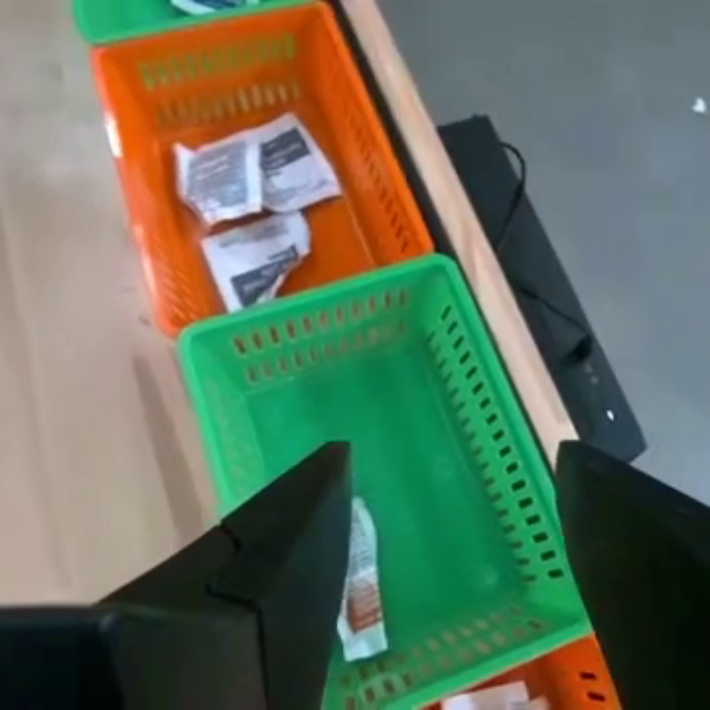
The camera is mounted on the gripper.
Moving straight along its axis, the tool tip reaches the level of the orange basket at (196, 81) after 24.7 centimetres.
For the TCP to aim directly at the orange basket at (196, 81), the required in-plane correction is 11.4 centimetres to the left and 7.2 centimetres up.
The distance separating the green basket at (357, 363) from the fingertips is 19.3 centimetres.
